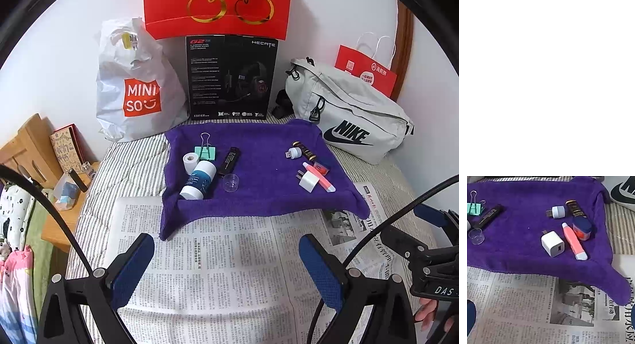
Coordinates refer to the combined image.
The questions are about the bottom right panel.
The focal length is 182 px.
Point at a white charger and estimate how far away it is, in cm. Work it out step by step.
Pixel: (552, 243)
Edge pixels: (545, 233), (560, 254)
Size in pixels = sqrt((560 - 545)^2 + (254 - 233)^2) = 26 px
Physical size ≈ 4.0 cm
Depth = focal length * physical size / size in pixels = 182 * 4.0 / 26 = 28.0 cm
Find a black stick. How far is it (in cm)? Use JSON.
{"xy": [489, 216], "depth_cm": 35.0}
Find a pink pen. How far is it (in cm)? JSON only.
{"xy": [574, 240], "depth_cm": 30.0}
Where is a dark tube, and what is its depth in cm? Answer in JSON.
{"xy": [575, 209], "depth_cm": 35.2}
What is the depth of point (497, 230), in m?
0.339
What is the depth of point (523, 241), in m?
0.319
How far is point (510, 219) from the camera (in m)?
0.355
